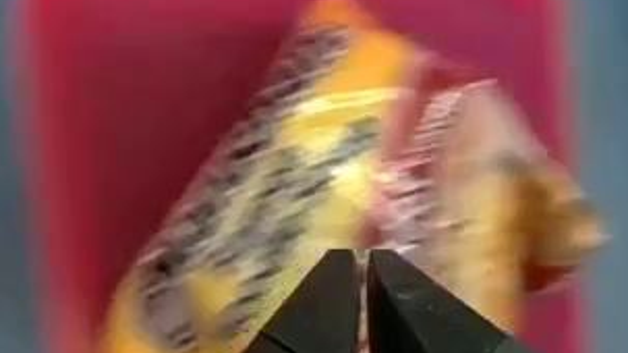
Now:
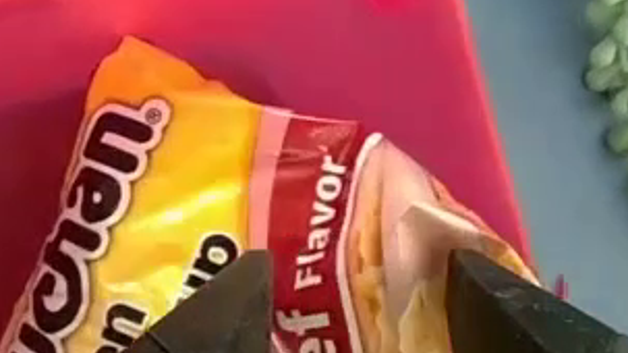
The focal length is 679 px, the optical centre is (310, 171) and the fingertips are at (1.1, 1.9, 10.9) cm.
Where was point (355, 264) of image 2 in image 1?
[448, 149]
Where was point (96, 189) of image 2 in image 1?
[286, 78]
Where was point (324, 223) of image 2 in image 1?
[438, 126]
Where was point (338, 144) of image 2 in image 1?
[458, 79]
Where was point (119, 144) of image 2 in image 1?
[308, 53]
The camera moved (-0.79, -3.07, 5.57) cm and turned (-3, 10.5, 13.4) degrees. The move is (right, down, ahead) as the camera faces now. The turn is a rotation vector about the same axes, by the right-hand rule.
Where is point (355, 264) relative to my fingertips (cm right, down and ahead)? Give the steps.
Same point in image 1: (448, 149)
Lens distortion: small
Corrected for the turn = (448, 149) rotated by (3, -10.5, -13.4) degrees = (310, 98)
Disparity in y = 98 - 264 = -166 px
Pixels from centre = 98 - 171 = -73 px
Depth = (focal length * move down - pixels from centre * move ahead) / disparity = (679 * (-3.07) - (-73) * 5.57) / (-166) = (-2084.53 - (-406.61)) / (-166) = -1677.92 / (-166) = 10.1 cm
Right of the camera = (x - centre x) * depth / focal length = (355 - 310) * 10.1 / 679 = 0.7 cm
Down from the camera = (y - centre y) * depth / focal length = (264 - 171) * 10.1 / 679 = 1.4 cm
From the fingertips = (right, down, depth) - fingertips = (0.7, 1.4, 10.1) - (1.1, 1.9, 10.9) = (-0.4, -0.5, -0.8) cm
Between the fingers? yes
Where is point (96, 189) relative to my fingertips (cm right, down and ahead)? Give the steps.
Same point in image 1: (286, 78)
Lens distortion: small
Corrected for the turn = (286, 78) rotated by (3, -10.5, -13.4) degrees = (133, 62)
Disparity in y = 62 - 189 = -127 px
Pixels from centre = 62 - 171 = -109 px
Depth = (focal length * move down - pixels from centre * move ahead) / disparity = (679 * (-3.07) - (-109) * 5.57) / (-127) = (-2084.53 - (-607.13)) / (-127) = -1477.4 / (-127) = 11.6 cm
Right of the camera = (x - centre x) * depth / focal length = (96 - 310) * 11.6 / 679 = -3.7 cm
Down from the camera = (y - centre y) * depth / focal length = (189 - 171) * 11.6 / 679 = 0.3 cm
From the fingertips = (right, down, depth) - fingertips = (-3.7, 0.3, 11.6) - (1.1, 1.9, 10.9) = (-4.8, -1.6, 0.7) cm
Between the fingers? maybe
